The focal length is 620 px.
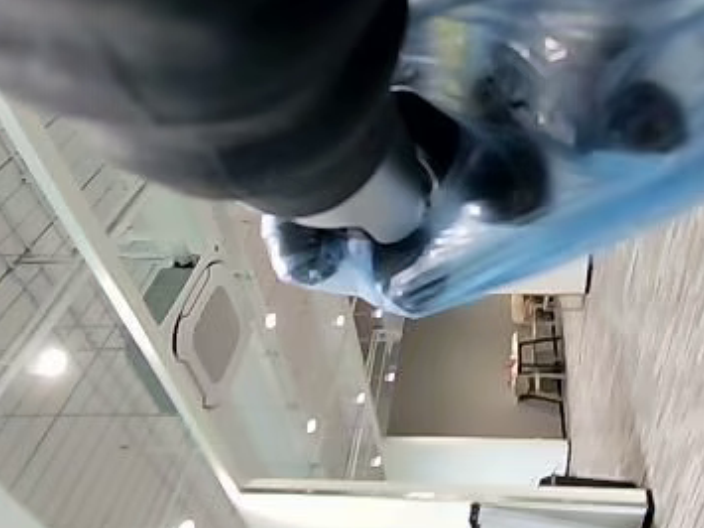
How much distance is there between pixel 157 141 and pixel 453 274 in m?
0.076

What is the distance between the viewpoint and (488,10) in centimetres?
8.5

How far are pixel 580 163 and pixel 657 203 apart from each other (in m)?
0.016

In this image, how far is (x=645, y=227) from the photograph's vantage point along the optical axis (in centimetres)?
10.6

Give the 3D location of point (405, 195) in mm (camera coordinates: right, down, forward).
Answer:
(9, -11, 100)

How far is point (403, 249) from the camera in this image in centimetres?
11.4

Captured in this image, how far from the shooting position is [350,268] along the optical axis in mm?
115

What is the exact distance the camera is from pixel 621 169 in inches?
3.73

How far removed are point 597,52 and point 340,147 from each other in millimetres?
43

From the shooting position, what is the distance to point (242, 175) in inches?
2.40

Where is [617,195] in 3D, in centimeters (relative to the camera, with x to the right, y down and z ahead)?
(4.3, -1.1, 9.8)

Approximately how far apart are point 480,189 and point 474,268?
0.059 feet

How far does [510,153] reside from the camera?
3.95 inches

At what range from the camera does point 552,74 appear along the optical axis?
0.088m

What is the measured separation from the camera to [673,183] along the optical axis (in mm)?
96

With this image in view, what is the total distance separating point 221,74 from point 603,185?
0.231ft

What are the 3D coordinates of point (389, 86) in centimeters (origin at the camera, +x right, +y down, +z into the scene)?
(0.4, -2.0, 7.1)
